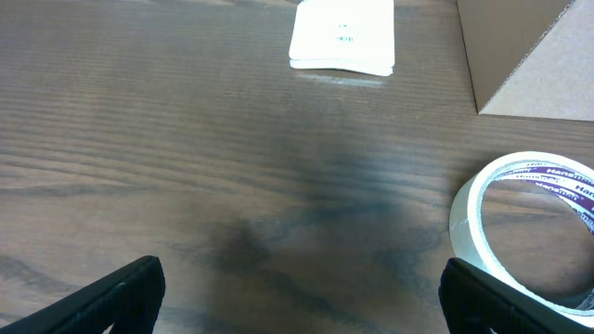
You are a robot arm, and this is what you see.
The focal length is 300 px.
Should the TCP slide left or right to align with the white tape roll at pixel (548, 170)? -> right
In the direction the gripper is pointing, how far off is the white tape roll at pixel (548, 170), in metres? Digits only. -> 0.085
